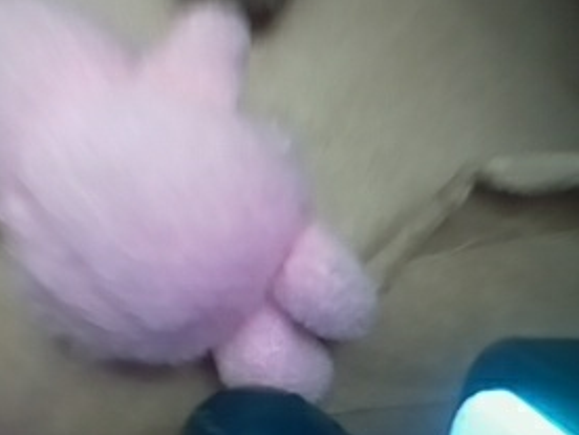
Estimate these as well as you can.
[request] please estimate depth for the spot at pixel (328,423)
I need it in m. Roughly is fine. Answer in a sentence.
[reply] Seen from the camera, the spot at pixel (328,423) lies at a depth of 0.10 m.
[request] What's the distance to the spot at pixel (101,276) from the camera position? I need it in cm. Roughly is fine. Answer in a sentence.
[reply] The distance between the lens and the spot at pixel (101,276) is 9 cm.
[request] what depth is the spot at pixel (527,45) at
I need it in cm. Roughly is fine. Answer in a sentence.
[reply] Seen from the camera, the spot at pixel (527,45) lies at a depth of 14 cm.
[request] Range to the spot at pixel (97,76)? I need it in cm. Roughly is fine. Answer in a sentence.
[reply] From the viewpoint of this photo, the spot at pixel (97,76) is 9 cm away.
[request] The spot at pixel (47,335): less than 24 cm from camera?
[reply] yes
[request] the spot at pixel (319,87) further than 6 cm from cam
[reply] yes
